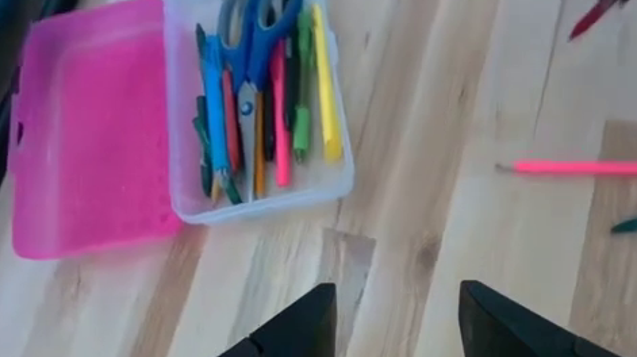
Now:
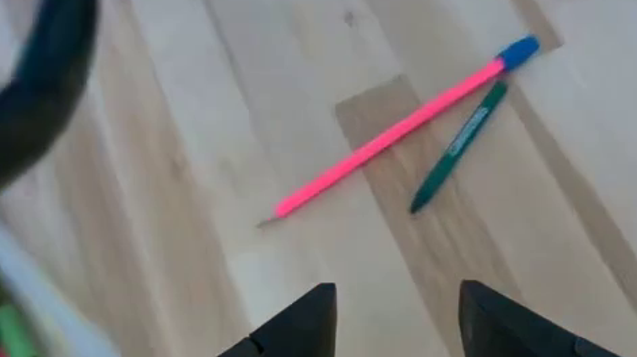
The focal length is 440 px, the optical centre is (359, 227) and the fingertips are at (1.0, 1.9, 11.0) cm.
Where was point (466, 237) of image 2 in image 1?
out of view
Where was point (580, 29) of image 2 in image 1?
out of view
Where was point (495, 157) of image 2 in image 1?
out of view
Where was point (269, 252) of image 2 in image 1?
[490, 189]
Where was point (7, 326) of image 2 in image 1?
[301, 122]
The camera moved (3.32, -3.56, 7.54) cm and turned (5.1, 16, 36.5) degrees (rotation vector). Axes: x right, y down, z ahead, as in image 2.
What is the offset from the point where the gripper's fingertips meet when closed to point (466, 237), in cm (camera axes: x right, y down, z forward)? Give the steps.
Same point in image 1: out of view, so can't triangulate
Depth by eye ≈ 22.8 cm
Right of the camera = (x - centre x) · depth / focal length = (466 - 359) · 22.8 / 440 = 5.5 cm
Down from the camera = (y - centre y) · depth / focal length = (237 - 227) · 22.8 / 440 = 0.5 cm
Offset = (right, down, depth) - fingertips = (5.5, 0.5, 22.8) - (1.0, 1.9, 11.0) = (4.5, -1.4, 11.8) cm
Between the fingers? no
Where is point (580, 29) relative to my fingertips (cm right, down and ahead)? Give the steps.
Same point in image 1: out of view, so can't triangulate
Depth by eye ≈ 24.6 cm
Right of the camera ≈ 12.5 cm
Down from the camera ≈ -11.2 cm
Offset = (right, down, depth) - fingertips = (12.5, -11.2, 24.6) - (1.0, 1.9, 11.0) = (11.5, -13.1, 13.6) cm
Between the fingers? no
